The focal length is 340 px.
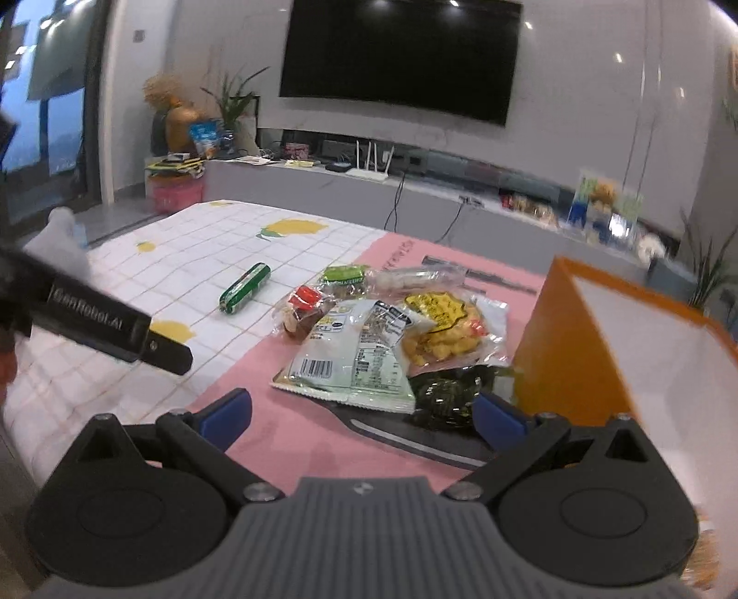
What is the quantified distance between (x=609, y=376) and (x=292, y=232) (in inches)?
19.38

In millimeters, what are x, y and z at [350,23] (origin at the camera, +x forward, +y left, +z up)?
(1291, 71, 1435)

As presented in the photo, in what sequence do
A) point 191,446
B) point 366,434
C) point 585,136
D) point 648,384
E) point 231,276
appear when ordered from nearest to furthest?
point 191,446 → point 648,384 → point 366,434 → point 231,276 → point 585,136

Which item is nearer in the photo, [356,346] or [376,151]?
[356,346]

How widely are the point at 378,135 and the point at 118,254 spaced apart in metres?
1.541

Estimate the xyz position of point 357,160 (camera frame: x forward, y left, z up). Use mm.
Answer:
(1691, 40, 780)

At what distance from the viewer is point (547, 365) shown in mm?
205

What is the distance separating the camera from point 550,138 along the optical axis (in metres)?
1.343

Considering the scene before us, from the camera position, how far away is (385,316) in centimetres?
27.8

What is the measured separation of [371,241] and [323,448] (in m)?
0.386

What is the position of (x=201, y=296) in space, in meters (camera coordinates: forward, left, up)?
(0.347, 0.177, 0.015)

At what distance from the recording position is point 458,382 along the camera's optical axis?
0.246 m

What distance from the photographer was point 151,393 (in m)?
0.226

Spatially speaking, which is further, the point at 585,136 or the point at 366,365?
the point at 585,136

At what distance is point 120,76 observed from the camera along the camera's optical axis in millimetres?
1555

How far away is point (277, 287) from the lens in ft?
1.261

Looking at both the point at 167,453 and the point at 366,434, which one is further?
the point at 366,434

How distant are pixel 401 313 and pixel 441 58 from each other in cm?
156.3

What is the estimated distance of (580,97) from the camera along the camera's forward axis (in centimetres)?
118.0

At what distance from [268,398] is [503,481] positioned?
0.702 feet

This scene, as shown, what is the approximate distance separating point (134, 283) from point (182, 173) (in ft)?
5.663

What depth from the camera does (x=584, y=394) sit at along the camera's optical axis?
0.477ft

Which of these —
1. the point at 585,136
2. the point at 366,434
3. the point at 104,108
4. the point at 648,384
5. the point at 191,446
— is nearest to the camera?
the point at 191,446
